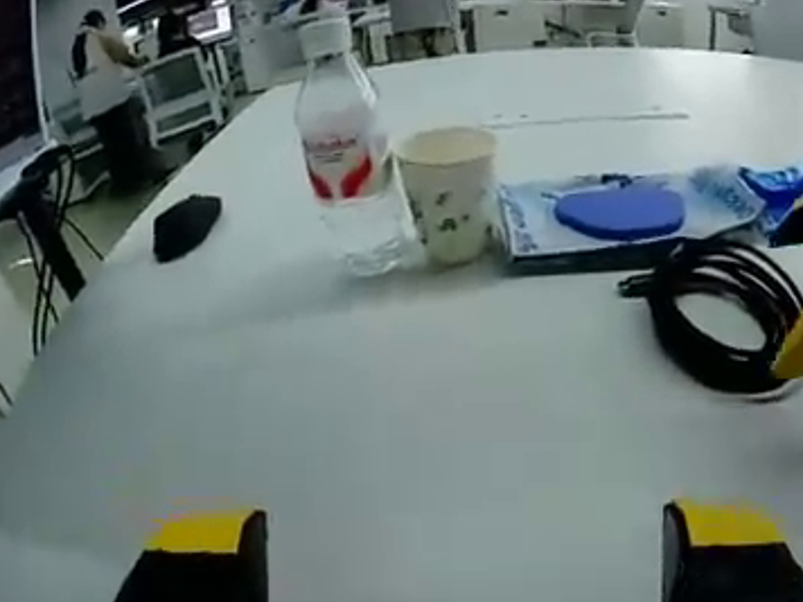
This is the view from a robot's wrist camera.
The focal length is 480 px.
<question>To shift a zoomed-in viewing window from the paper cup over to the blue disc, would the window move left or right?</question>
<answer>right</answer>
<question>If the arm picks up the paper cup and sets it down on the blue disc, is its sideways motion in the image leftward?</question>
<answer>no</answer>
